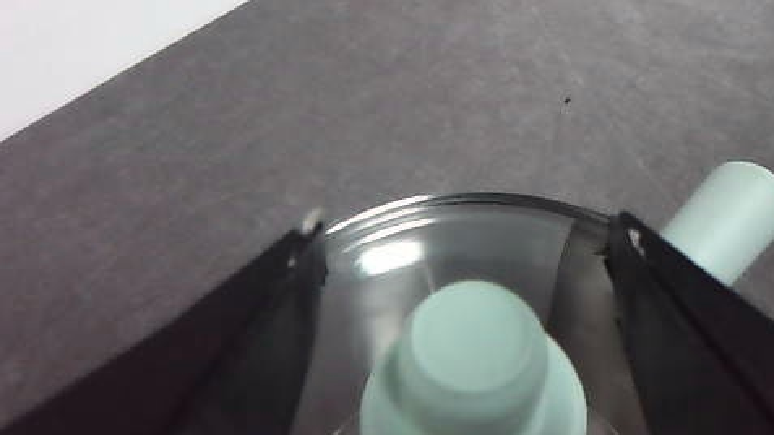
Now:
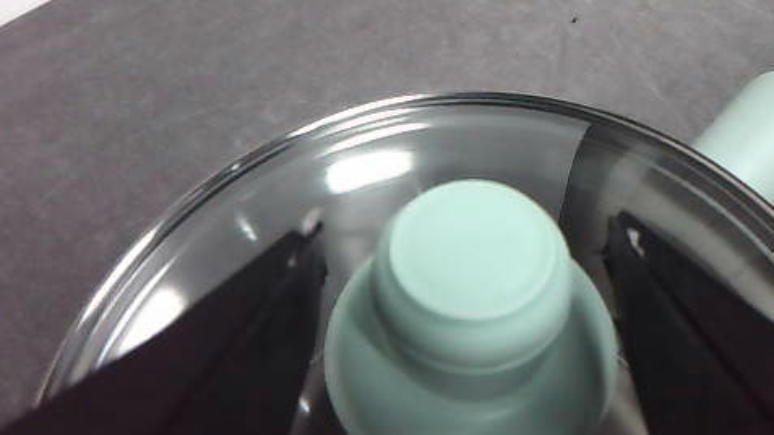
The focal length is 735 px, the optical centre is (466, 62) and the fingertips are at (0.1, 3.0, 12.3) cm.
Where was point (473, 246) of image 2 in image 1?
[473, 336]
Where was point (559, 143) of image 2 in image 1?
[549, 236]
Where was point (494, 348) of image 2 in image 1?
[488, 414]
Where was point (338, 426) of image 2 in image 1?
out of view
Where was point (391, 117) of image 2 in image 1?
[407, 215]
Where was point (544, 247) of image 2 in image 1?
[527, 336]
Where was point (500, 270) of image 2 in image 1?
[493, 355]
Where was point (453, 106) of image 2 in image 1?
[457, 204]
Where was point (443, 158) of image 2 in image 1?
[449, 248]
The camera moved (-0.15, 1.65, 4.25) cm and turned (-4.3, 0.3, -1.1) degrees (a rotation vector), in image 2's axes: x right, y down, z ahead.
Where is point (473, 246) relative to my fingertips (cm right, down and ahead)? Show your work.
Same point in image 1: (473, 336)
Lens distortion: small
Corrected for the turn = (473, 336) rotated by (4.3, -0.3, 1.1) degrees = (464, 275)
Disparity in y = 275 - 246 = 29 px
Pixels from centre = 275 - 62 = 213 px
Depth = (focal length × move down - pixels from centre × move ahead) / disparity = (735 × 1.65 - 213 × 4.25) / 29 = (1212.75 - 905.25) / 29 = 307.5 / 29 = 10.6 cm
Right of the camera = (x - centre x) × depth / focal length = (473 - 466) × 10.6 / 735 = 0.1 cm
Down from the camera = (y - centre y) × depth / focal length = (246 - 62) × 10.6 / 735 = 2.7 cm
Offset = (right, down, depth) - fingertips = (0.1, 2.7, 10.6) - (0.1, 3.0, 12.3) = (0.0, -0.3, -1.7) cm
Between the fingers? yes
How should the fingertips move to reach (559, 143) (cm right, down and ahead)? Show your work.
Same point in image 1: (549, 236)
Lens distortion: small
Corrected for the turn = (549, 236) rotated by (4.3, -0.3, 1.1) degrees = (541, 180)
Disparity in y = 180 - 143 = 37 px
Pixels from centre = 180 - 62 = 118 px
Depth = (focal length × move down - pixels from centre × move ahead) / disparity = (735 × 1.65 - 118 × 4.25) / 37 = (1212.75 - 501.5) / 37 = 711.25 / 37 = 19.2 cm
Right of the camera = (x - centre x) × depth / focal length = (559 - 466) × 19.2 / 735 = 2.4 cm
Down from the camera = (y - centre y) × depth / focal length = (143 - 62) × 19.2 / 735 = 2.1 cm
Offset = (right, down, depth) - fingertips = (2.4, 2.1, 19.2) - (0.1, 3.0, 12.3) = (2.3, -0.9, 6.9) cm
Between the fingers? no
